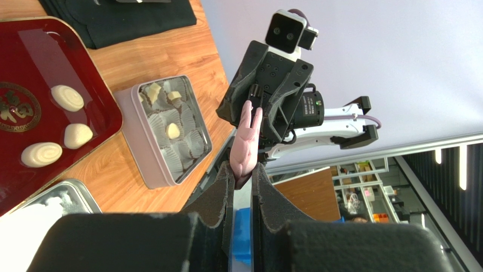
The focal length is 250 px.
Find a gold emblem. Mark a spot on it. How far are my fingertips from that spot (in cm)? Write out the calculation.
Where the fingertips would meet: pixel (243, 169), depth ~ 14.9 cm
Gold emblem: pixel (20, 112), depth ~ 27.0 cm
Forward = object depth - fingertip depth = 27.0 - 14.9 = 12.1 cm
Right of the fingertips ~ -24.9 cm
Down from the fingertips ~ -4.8 cm
Total distance = sqrt(forward**2 + right**2 + down**2) = sqrt(12.1**2 + (-24.9)**2 + (-4.8)**2) = 28.1 cm
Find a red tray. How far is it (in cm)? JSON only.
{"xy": [46, 61], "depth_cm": 30.7}
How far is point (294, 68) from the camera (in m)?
0.276
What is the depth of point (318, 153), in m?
1.012
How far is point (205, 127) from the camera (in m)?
0.570
